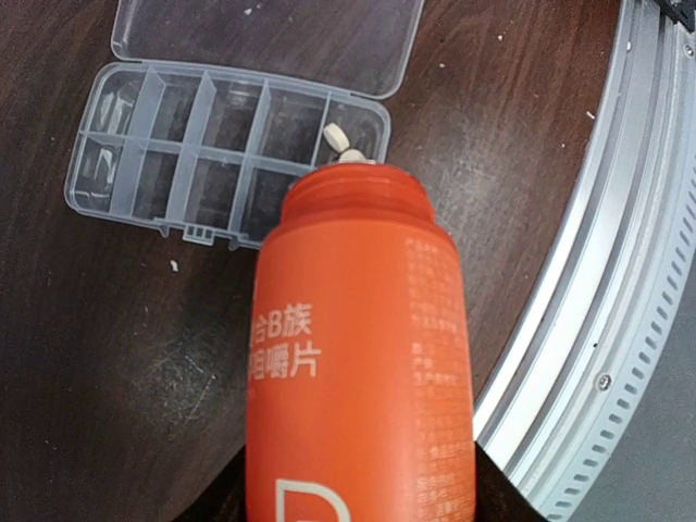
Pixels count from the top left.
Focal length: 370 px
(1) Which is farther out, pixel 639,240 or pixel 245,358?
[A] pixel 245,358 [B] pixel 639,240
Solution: [B] pixel 639,240
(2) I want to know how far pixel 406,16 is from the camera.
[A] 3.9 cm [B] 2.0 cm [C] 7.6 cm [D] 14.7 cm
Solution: [D] 14.7 cm
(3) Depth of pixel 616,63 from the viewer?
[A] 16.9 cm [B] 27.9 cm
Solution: [A] 16.9 cm
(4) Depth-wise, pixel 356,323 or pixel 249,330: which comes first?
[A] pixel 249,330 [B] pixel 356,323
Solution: [B] pixel 356,323
